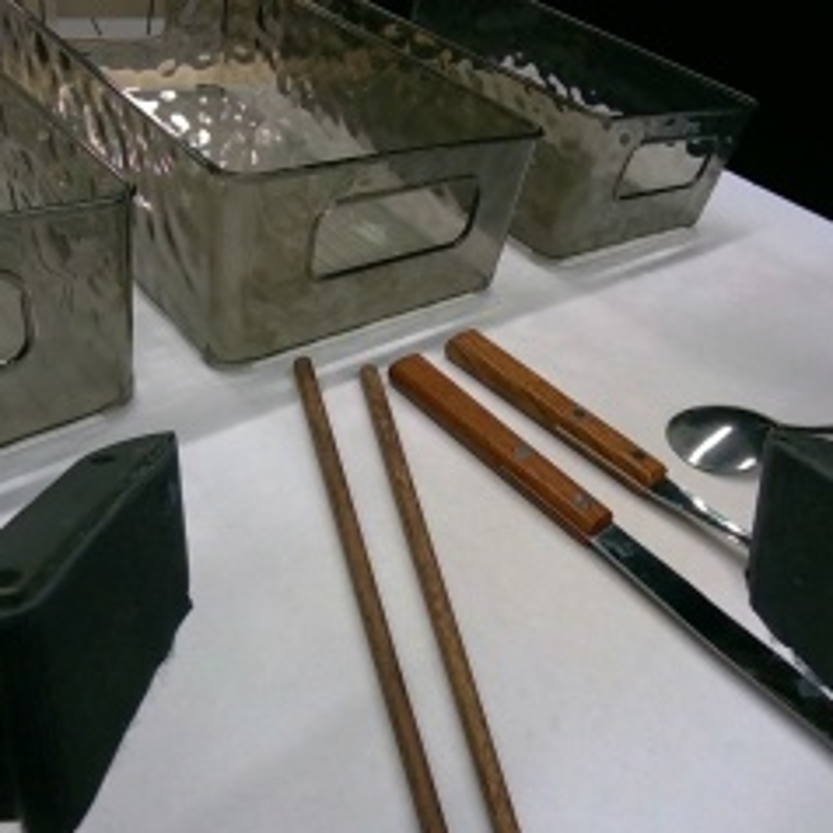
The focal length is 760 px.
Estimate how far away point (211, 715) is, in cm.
18.1
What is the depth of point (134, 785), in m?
0.17
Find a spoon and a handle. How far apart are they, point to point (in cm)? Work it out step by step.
Spoon: pixel (715, 432), depth: about 30.4 cm
Handle: pixel (421, 383), depth: about 28.2 cm
Difference in the image plane: about 12.0 cm
Depth difference = 30.4 - 28.2 = 2.2 cm
Distance = sqrt(difference in the image plane^2 + depth difference^2) = sqrt(12.0^2 + 2.2^2) = 12.2 cm
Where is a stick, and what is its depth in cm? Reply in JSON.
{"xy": [379, 642], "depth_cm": 20.2}
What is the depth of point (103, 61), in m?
0.43
